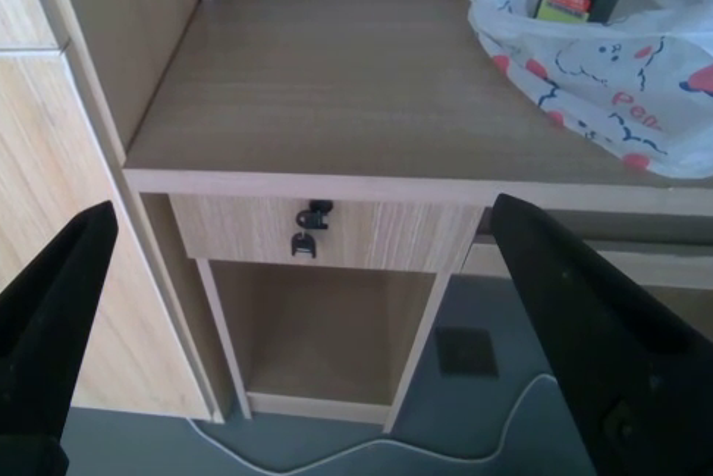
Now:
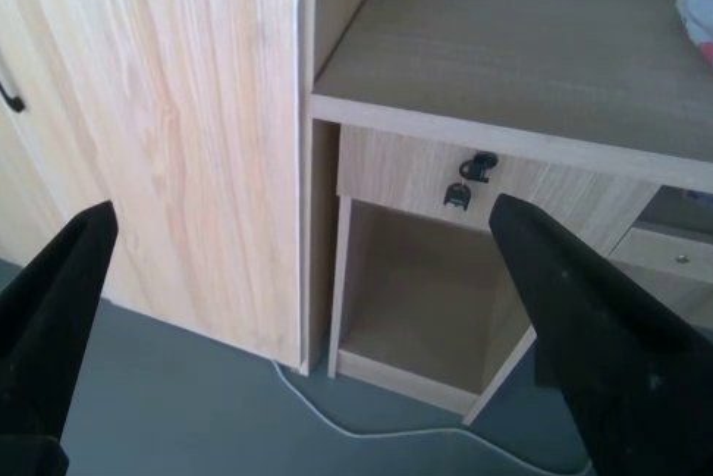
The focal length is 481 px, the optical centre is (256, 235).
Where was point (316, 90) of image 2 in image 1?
[128, 162]
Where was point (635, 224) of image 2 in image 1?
[475, 240]
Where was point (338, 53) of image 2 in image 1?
[151, 114]
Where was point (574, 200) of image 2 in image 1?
[415, 229]
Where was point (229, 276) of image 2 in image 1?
[108, 351]
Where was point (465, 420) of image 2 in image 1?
[385, 429]
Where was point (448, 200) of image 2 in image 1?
[295, 250]
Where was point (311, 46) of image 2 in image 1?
[109, 118]
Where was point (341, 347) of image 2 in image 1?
[248, 390]
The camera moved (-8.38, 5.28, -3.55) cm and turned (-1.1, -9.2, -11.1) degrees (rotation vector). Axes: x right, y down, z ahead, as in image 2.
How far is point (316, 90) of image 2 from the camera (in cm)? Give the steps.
In image 1: (128, 162)
Lens distortion: small
Without the rotation = (128, 162) rotated by (1.1, 9.2, 11.1) degrees = (224, 139)
Shift in x = 224 - 316 = -92 px
Pixels from centre = 224 - 256 = -32 px
Depth = (focal length × move right - pixels from centre × move ahead) / shift = (481 × (-8.38) - (-32) × (-3.55)) / (-92) = (-4030.78 - 113.6) / (-92) = -4144.38 / (-92) = 45.0 cm
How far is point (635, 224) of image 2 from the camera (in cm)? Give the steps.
In image 1: (475, 240)
Lens distortion: small
Without the rotation = (475, 240) rotated by (1.1, 9.2, 11.1) degrees = (571, 285)
Shift in x = 571 - 635 = -64 px
Pixels from centre = 571 - 256 = 315 px
Depth = (focal length × move right - pixels from centre × move ahead) / shift = (481 × (-8.38) - 315 × (-3.55)) / (-64) = (-4030.78 - (-1118.25)) / (-64) = -2912.53 / (-64) = 45.5 cm
